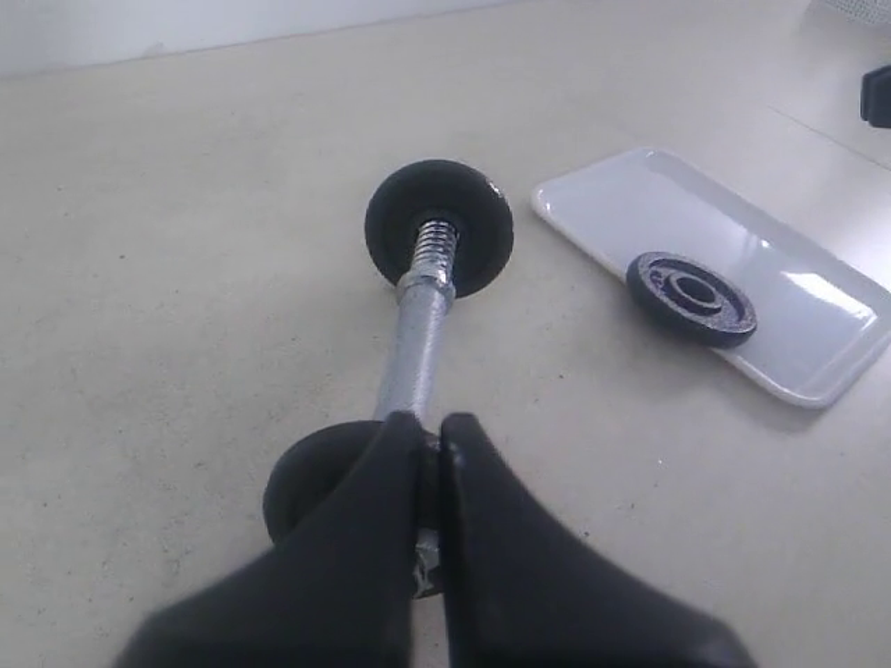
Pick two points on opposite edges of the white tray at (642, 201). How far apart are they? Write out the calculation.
Actual span ≈ 25.0 cm
Edges: (575, 172), (867, 367)
Span in the image = √((867 - 575)² + (367 - 172)²) = 351 px
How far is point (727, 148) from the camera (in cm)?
64.2
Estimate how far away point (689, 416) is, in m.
0.39
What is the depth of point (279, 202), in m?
0.48
